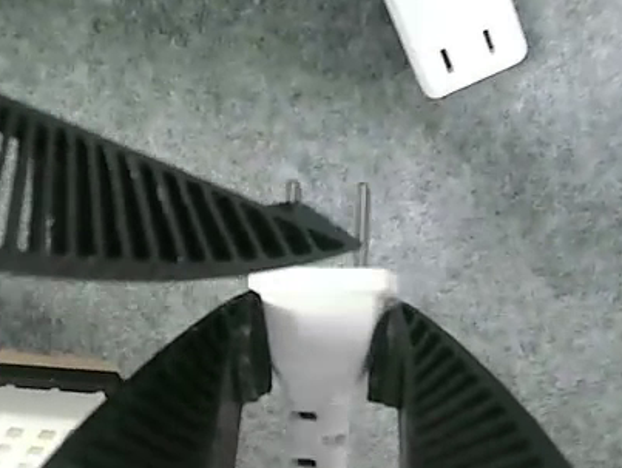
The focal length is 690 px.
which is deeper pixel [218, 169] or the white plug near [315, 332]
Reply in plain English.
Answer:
The farther one is pixel [218, 169].
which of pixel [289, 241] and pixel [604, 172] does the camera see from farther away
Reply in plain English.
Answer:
The farther one is pixel [604, 172].
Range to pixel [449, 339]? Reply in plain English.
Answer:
The depth is 111mm.
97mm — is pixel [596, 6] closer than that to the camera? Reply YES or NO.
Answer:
NO
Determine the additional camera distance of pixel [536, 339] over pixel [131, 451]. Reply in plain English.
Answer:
The gap is 151mm.
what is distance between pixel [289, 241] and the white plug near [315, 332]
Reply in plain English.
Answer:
roughly 18mm
